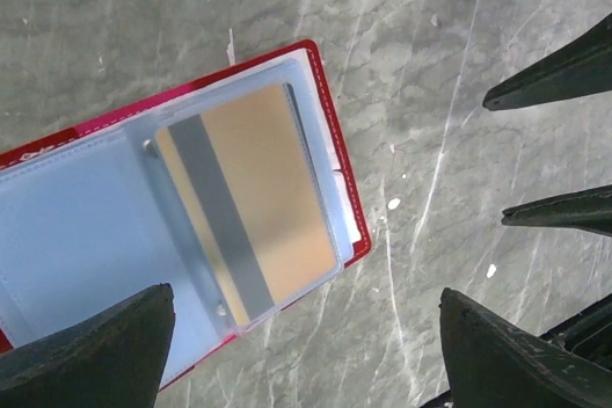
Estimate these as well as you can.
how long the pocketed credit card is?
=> Approx. 85 millimetres
